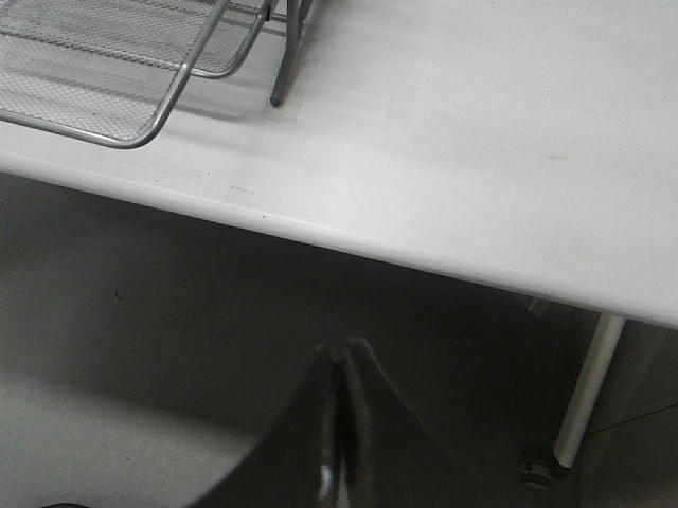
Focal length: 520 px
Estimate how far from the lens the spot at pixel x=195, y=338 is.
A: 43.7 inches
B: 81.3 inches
A
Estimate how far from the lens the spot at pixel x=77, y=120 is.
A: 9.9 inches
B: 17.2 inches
B
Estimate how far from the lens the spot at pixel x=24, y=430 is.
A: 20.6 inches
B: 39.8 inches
B
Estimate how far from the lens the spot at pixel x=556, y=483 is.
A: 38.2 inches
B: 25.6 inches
A
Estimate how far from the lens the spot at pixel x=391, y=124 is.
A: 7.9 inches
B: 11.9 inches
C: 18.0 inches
C
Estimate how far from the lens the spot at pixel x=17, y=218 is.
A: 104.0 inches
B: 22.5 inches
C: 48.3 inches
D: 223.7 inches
C
